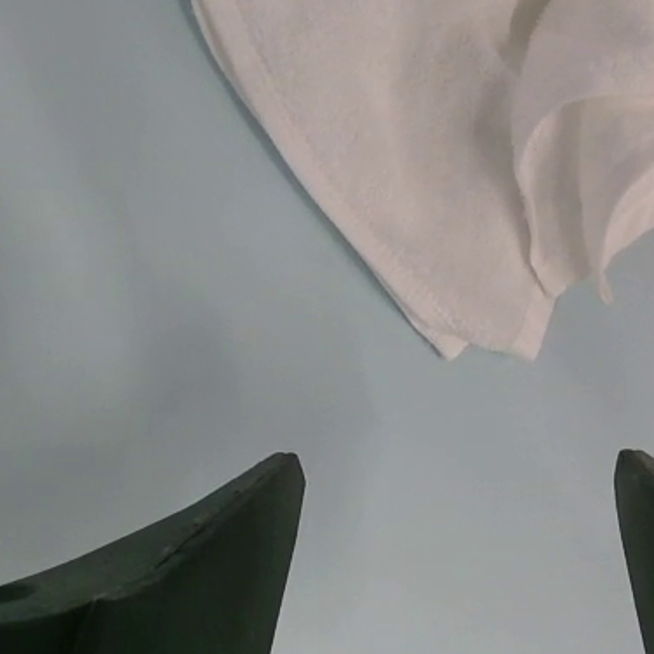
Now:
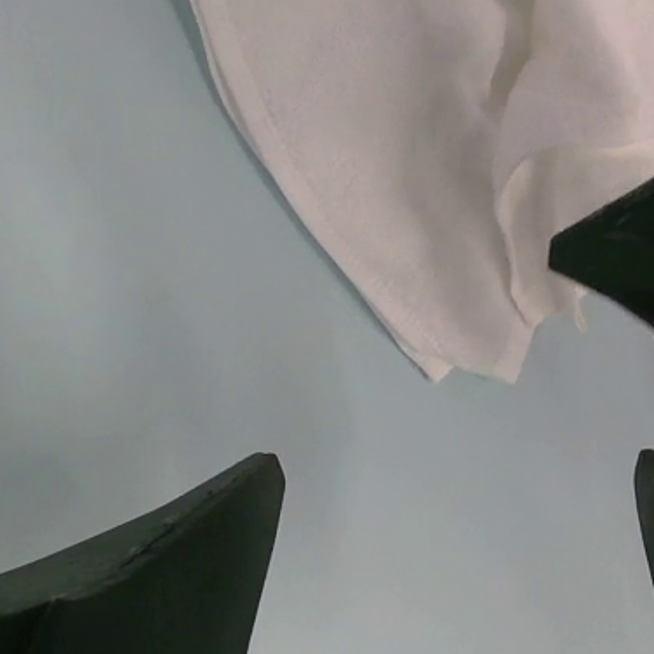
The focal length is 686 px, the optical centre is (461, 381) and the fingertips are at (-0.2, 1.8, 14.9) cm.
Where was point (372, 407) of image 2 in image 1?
[384, 390]
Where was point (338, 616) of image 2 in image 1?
[355, 613]
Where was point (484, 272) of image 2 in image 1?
[501, 238]
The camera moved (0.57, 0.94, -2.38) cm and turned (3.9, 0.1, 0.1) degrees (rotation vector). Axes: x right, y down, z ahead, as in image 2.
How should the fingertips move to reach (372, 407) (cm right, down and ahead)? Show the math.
Same point in image 1: (384, 390)
Lens distortion: small
Corrected for the turn = (384, 390) rotated by (-3.9, -0.1, -0.1) degrees = (383, 437)
Shift in y = 437 - 407 = 30 px
Pixels from centre = 437 - 381 = 56 px
Depth = (focal length × move down - pixels from centre × move ahead) / shift = (686 × 0.94 - 56 × (-2.38)) / 30 = (644.84 - (-133.28)) / 30 = 778.12 / 30 = 25.9 cm
Right of the camera = (x - centre x) × depth / focal length = (372 - 461) × 25.9 / 686 = -3.4 cm
Down from the camera = (y - centre y) × depth / focal length = (407 - 381) × 25.9 / 686 = 1.0 cm
From the fingertips = (right, down, depth) - fingertips = (-3.4, 1.0, 25.9) - (-0.2, 1.8, 14.9) = (-3.2, -0.8, 11.0) cm
Would closing now pinch that exact spot? no
